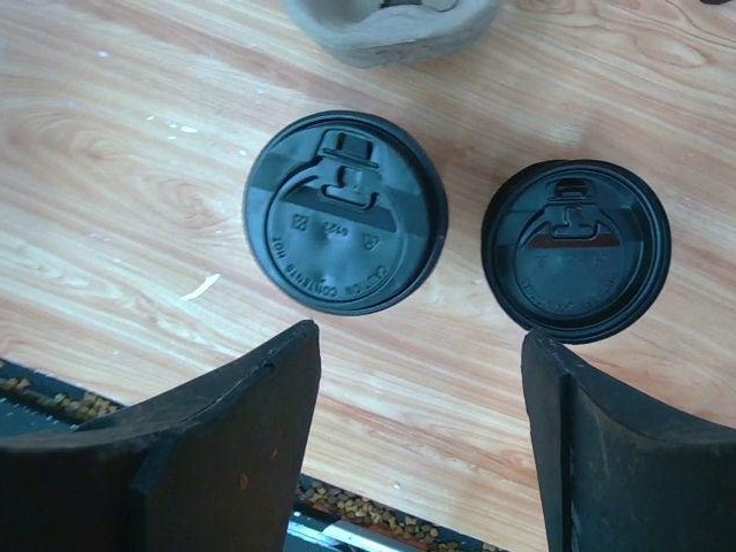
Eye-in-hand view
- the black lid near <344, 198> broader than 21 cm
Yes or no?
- No.
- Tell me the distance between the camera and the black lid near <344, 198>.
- 20.8 cm.
